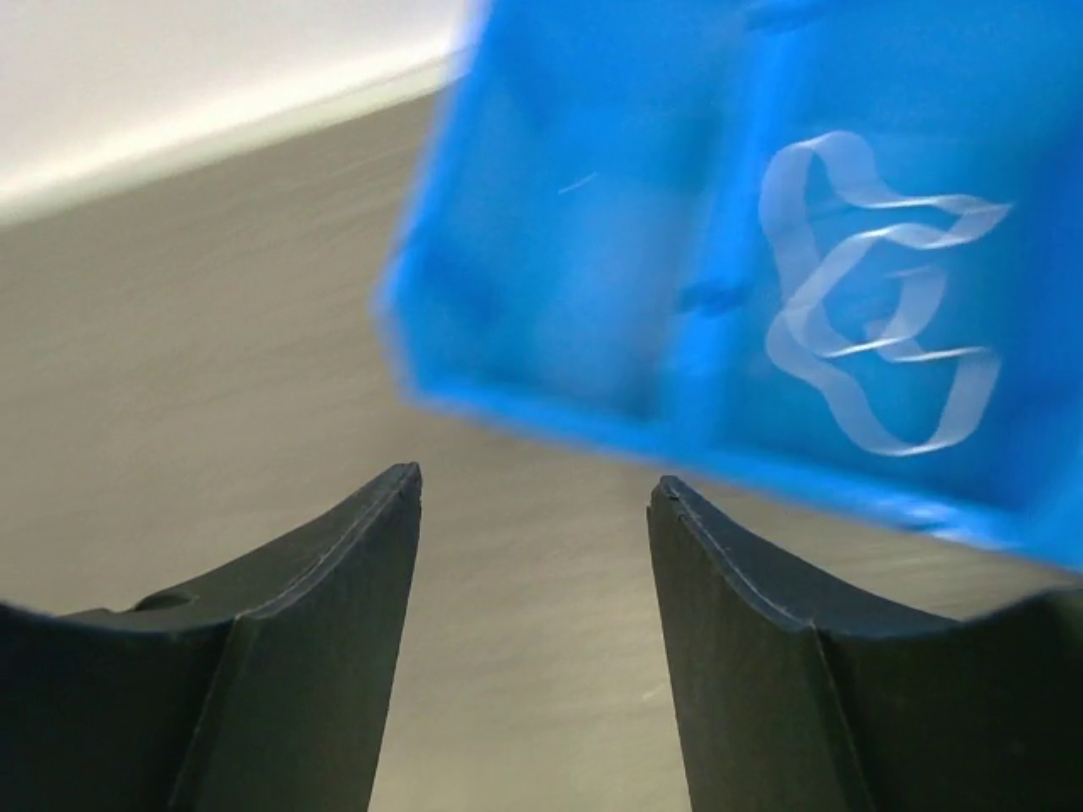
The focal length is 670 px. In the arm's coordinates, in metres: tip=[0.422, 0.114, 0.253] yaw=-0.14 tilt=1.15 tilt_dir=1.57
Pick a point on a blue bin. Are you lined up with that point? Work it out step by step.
Blue bin: pixel (747, 244)
Going straight down, the gripper lands at: (656, 540)
Gap right in the image ≈ 0.055 m
Gap up in the image ≈ 0.117 m
Image right, in the arm's axes = (cos(yaw), sin(yaw)) = (cos(-0.14), sin(-0.14)) = (0.990, -0.140)
Image up, in the arm's axes = (-sin(yaw), cos(yaw)) = (0.140, 0.990)
Move = gap right × image right + gap up × image up = 0.055 × (0.990, -0.140) + 0.117 × (0.140, 0.990) = (0.071, 0.108) m
Goal = tip + move = (0.422, 0.114) + (0.071, 0.108) = (0.493, 0.222) m
Length of the move = √(0.071² + 0.108²) = 0.129 m
Lined up (within 0.02 m)? 0.129 ≥ 0.02, so no
